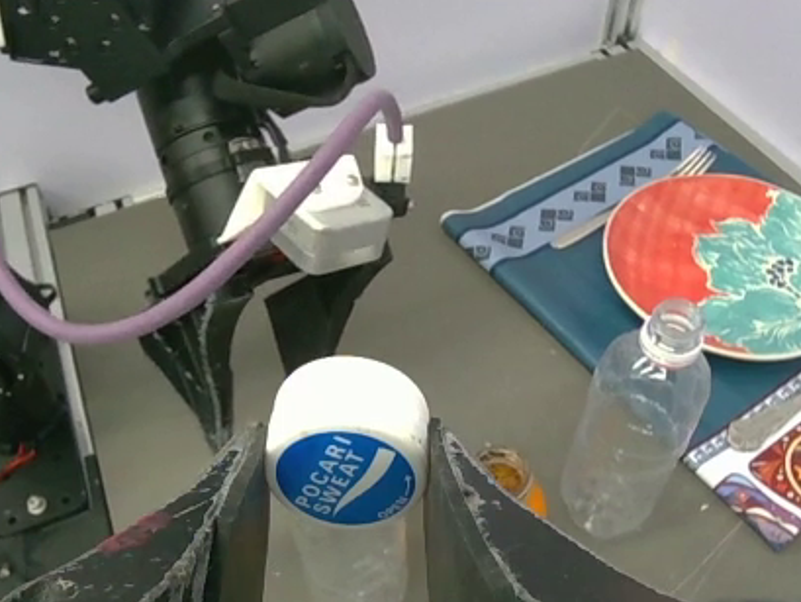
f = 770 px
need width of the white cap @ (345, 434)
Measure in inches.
approximately 1.1 in
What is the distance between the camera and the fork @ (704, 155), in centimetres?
approximately 77.3 cm
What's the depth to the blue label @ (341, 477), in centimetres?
approximately 13.4 cm
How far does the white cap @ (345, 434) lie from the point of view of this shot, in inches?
approximately 5.0 in
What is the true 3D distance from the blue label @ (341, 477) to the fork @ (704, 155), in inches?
approximately 29.7 in
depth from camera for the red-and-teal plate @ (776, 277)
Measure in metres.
approximately 0.662 m
